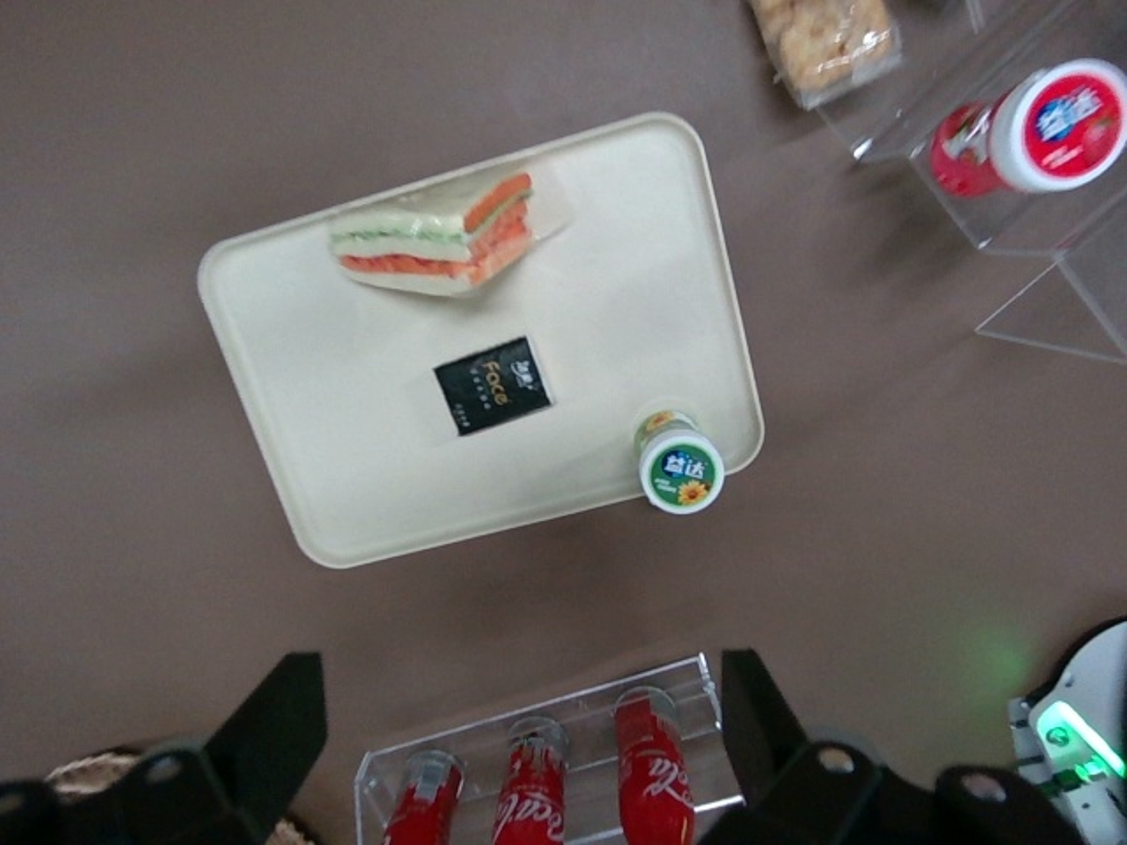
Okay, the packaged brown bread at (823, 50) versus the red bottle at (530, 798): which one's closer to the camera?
packaged brown bread
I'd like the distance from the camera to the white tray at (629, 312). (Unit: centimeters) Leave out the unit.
50.3
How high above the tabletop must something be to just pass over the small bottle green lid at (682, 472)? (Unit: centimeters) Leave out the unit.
8.6
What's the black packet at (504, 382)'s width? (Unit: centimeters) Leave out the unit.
7.1
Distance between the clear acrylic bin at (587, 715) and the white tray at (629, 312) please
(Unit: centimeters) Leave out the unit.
34.1
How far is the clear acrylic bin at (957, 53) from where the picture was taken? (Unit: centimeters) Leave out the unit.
45.4
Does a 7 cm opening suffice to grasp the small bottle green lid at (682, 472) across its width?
Yes
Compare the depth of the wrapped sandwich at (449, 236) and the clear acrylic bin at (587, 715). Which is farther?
clear acrylic bin
